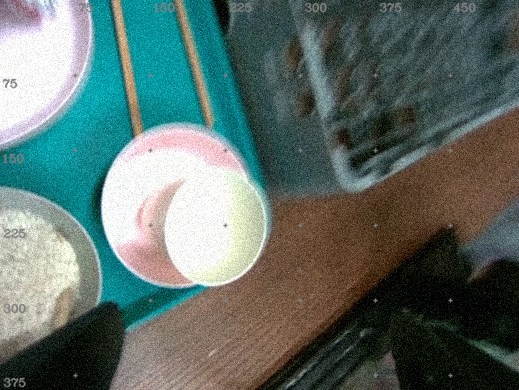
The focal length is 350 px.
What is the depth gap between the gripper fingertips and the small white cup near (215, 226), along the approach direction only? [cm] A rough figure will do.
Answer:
20
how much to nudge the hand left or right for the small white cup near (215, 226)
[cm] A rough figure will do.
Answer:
4 left
